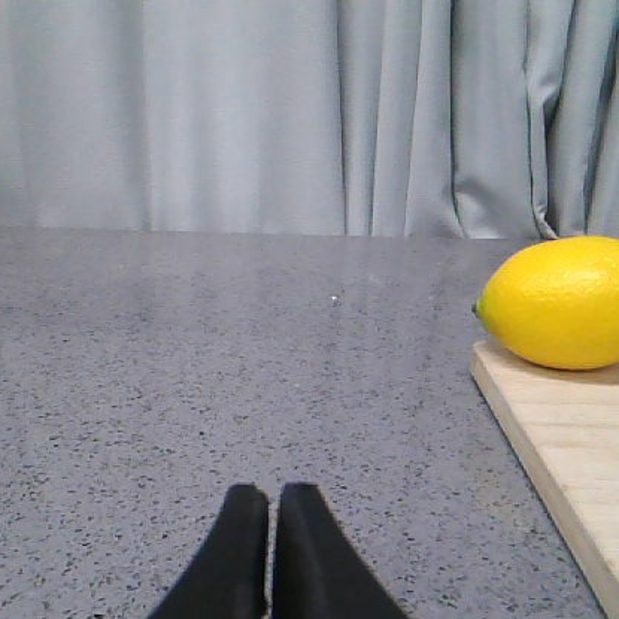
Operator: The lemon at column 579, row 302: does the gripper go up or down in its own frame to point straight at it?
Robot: down
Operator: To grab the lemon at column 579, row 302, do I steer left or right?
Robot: right
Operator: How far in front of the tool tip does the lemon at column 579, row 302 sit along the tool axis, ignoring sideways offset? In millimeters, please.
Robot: 226
